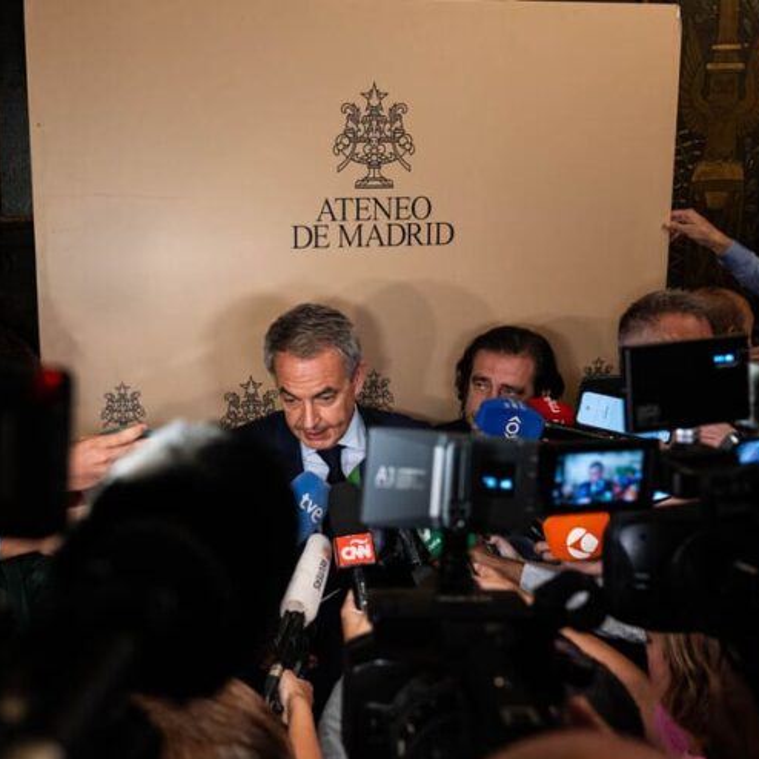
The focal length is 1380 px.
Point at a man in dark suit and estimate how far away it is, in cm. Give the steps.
Pixel: (324, 446)
Opposite edges: (309, 304), (321, 707)
Apparent size = √((321 - 309)² + (707 - 304)²) = 403 px
True size ≈ 72.8 cm
Depth = focal length · true size / apparent size = 1380 · 72.8 / 403 = 249.3 cm
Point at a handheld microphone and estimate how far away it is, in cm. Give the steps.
Pixel: (298, 613)
Opposite edges: (275, 710), (320, 533)
Apparent size = √((320 - 275)² + (710 - 533)²) = 183 px
True size ≈ 24.4 cm
Depth = focal length · true size / apparent size = 1380 · 24.4 / 183 = 184.0 cm
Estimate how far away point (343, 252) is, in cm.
289.7
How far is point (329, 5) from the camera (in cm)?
279.1
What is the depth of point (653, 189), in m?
3.05
